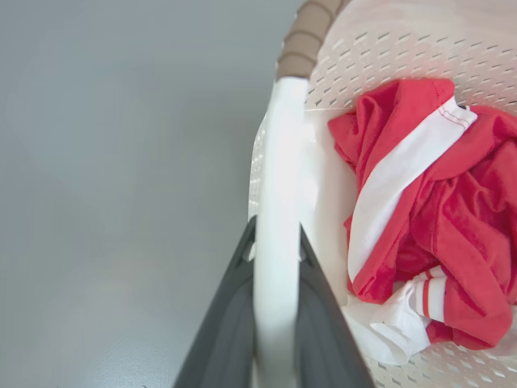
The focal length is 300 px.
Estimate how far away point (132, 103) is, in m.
0.223
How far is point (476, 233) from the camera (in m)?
0.171
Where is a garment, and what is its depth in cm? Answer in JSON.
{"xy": [461, 180], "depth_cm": 17.4}
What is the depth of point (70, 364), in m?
0.209
